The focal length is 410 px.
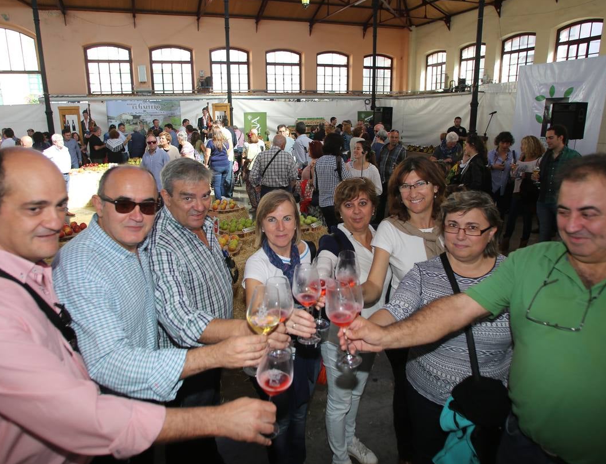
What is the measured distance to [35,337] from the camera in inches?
49.0

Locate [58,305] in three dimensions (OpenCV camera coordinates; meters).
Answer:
(-0.89, 0.27, 1.51)

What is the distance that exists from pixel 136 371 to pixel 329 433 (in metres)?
1.54

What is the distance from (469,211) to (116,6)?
20.4m

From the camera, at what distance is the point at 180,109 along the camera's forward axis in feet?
50.5

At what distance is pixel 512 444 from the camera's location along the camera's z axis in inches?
66.4

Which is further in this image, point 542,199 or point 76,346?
point 542,199

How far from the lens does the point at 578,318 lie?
145 cm

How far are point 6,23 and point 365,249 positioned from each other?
20.5 m

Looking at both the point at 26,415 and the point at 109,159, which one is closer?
the point at 26,415

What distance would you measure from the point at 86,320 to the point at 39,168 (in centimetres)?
60

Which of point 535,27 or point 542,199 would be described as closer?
point 542,199

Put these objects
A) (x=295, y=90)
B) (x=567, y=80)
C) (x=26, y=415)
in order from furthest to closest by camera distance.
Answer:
(x=295, y=90)
(x=567, y=80)
(x=26, y=415)

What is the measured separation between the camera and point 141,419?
1.22 metres

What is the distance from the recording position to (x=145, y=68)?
747 inches

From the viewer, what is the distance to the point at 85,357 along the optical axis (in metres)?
1.60

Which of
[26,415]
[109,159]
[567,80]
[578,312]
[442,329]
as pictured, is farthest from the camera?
[109,159]

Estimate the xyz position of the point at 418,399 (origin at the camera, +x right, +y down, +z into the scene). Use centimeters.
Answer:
(62, 89, 215)

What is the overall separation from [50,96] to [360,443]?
16.2 metres

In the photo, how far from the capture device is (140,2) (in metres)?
17.7

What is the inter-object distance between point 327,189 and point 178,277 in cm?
422

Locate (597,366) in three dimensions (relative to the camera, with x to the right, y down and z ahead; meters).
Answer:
(1.02, 0.47, 1.40)

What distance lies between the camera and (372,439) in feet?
10.2
